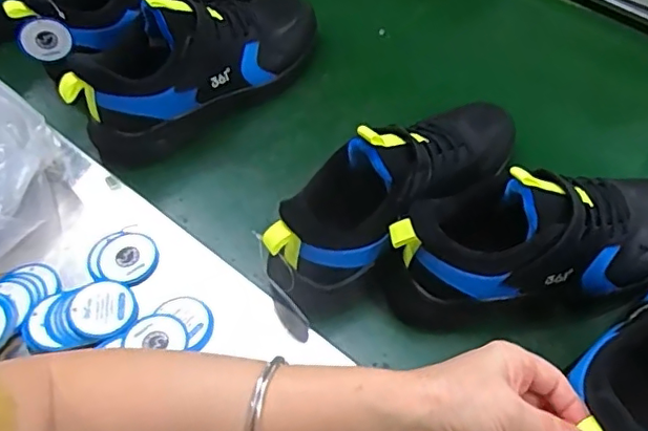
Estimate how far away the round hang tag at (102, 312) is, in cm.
47.0
